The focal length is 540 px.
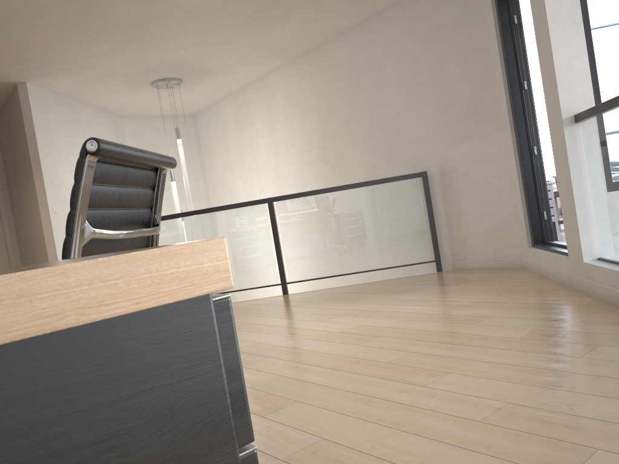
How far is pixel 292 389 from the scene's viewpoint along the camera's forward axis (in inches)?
94.5

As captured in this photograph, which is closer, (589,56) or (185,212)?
(589,56)

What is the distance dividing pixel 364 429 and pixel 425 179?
3.74m

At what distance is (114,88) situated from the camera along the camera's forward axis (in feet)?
21.7

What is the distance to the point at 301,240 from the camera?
544 cm

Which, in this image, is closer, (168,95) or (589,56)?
(589,56)

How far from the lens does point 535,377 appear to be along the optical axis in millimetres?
2062

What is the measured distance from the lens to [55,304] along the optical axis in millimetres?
345

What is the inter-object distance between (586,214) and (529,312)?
0.74 meters

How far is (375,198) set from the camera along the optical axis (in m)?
5.34

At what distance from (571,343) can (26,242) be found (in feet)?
20.8

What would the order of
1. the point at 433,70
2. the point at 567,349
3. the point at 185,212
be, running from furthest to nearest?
the point at 185,212 > the point at 433,70 > the point at 567,349

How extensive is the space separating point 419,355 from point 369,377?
0.34m

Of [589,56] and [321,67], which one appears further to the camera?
[321,67]

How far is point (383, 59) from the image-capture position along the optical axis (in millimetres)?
5570

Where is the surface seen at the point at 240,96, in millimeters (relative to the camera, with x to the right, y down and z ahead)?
(-998, -1947, 7727)

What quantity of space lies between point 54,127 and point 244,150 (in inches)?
102

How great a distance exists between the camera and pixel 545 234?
4.36 metres

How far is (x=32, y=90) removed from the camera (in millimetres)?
5958

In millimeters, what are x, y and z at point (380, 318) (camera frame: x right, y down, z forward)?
(476, 578, 3595)

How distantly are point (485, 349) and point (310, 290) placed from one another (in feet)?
15.3

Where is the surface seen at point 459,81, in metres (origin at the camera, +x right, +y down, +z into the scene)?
(1.37, -1.38, 4.92)

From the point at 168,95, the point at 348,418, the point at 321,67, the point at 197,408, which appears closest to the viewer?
the point at 197,408
